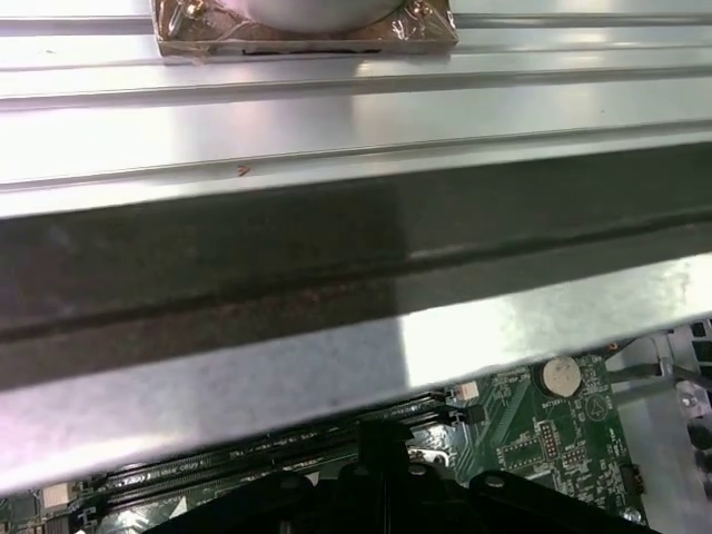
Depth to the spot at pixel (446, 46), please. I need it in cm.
Depth: 24.6 cm.
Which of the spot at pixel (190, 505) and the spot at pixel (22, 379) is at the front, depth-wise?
Pretty sure it's the spot at pixel (22, 379).
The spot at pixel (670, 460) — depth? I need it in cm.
Somewhere near 22.9 cm.
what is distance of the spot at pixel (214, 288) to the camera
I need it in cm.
Approximately 3.3 cm.
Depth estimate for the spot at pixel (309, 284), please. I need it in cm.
About 3.5 cm from the camera.
